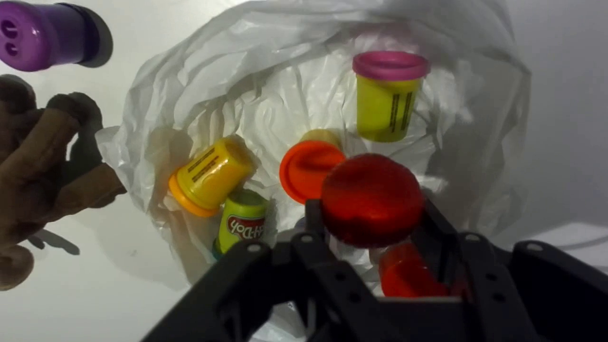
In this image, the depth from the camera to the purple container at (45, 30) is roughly 0.233 m.
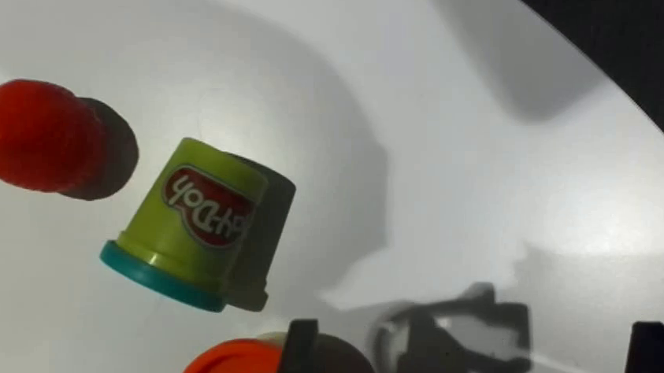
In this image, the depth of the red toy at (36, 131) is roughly 0.211 m.
